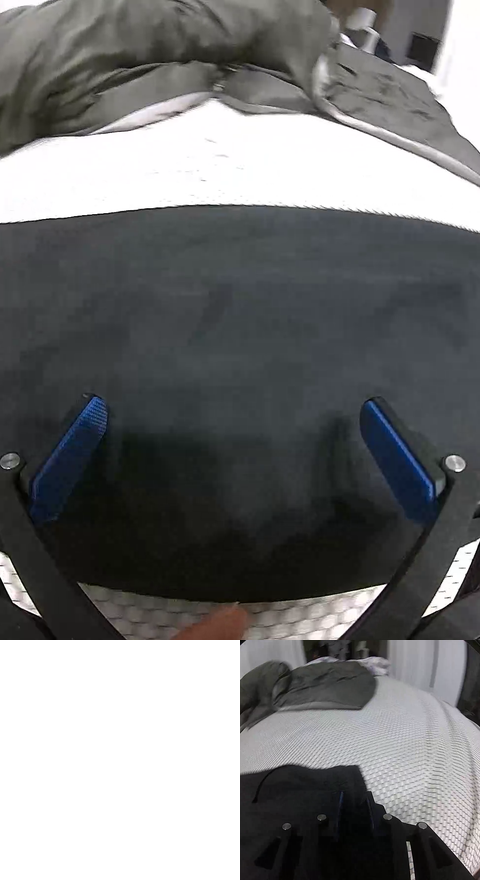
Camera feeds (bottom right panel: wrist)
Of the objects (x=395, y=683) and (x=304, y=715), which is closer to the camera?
(x=304, y=715)

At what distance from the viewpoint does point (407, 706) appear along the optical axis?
1.200 feet

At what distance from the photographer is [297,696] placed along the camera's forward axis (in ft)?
1.350

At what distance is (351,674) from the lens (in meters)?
0.573

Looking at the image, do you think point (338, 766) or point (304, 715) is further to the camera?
point (304, 715)

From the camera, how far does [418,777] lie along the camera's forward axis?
0.591 ft

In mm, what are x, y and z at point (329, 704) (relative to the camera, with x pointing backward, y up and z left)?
(-351, 186, 99)

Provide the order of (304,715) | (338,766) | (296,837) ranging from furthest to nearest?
(304,715) > (338,766) > (296,837)

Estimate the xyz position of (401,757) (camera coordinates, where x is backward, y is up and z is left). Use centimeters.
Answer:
(-21.1, 0.5, -7.7)

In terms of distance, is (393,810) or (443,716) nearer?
(393,810)

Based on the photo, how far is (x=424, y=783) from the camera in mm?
172

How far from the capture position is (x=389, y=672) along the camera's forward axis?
3.027ft

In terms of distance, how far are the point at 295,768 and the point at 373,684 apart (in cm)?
55.4

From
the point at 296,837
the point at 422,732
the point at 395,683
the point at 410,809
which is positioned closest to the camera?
the point at 296,837

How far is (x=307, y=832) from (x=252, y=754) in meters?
0.350

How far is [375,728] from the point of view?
0.273 m

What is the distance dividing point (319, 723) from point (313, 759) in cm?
13.5

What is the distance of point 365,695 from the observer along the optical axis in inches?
15.55

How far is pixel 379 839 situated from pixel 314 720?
345 mm

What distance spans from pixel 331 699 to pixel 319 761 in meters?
0.251

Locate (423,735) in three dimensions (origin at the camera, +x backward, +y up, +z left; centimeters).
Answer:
(-25.4, 6.1, -15.7)

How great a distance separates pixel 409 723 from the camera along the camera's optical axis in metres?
0.287

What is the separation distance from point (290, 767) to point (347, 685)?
16.71 inches
